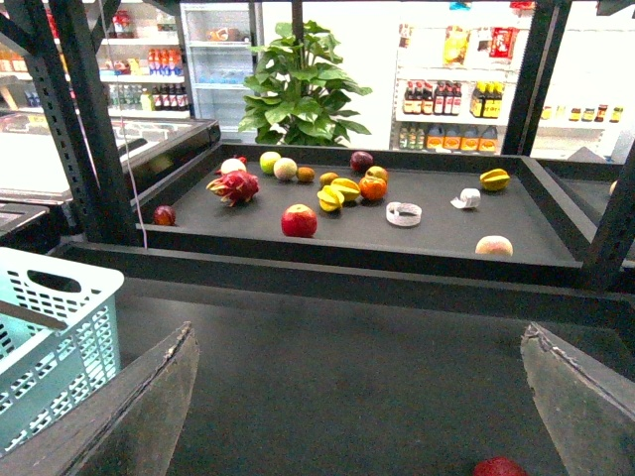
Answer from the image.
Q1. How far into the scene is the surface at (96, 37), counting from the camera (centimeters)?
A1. 78.4

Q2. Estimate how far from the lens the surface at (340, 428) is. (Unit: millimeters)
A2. 583

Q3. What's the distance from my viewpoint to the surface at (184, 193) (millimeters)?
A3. 1298

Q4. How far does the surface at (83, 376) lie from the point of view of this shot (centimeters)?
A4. 52.4

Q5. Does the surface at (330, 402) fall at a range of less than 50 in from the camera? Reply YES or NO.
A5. YES

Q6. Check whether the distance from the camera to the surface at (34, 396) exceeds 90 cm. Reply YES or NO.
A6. NO

